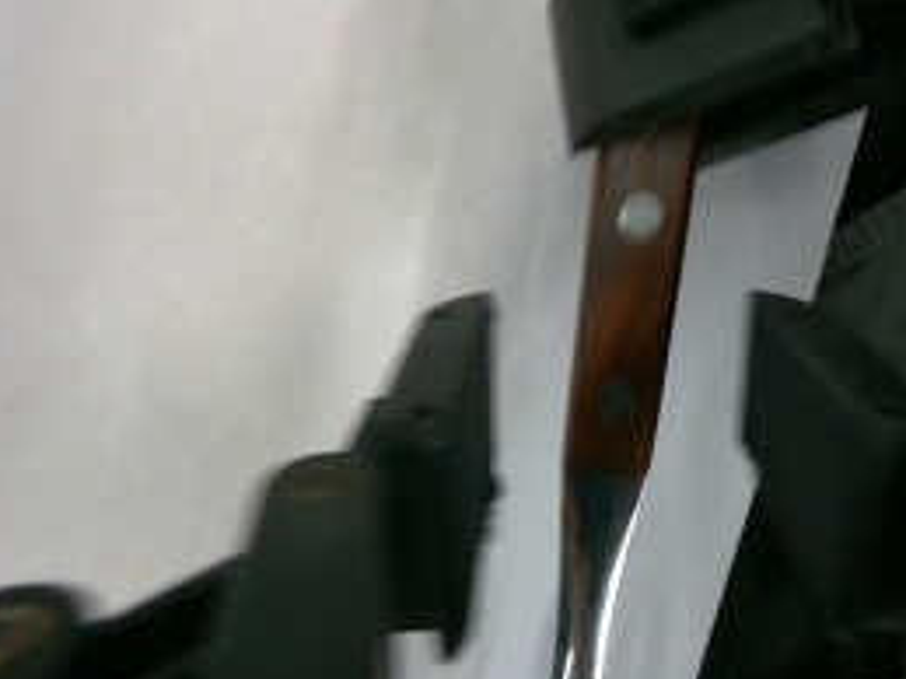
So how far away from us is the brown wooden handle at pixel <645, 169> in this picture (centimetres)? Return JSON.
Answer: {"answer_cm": 9.0}
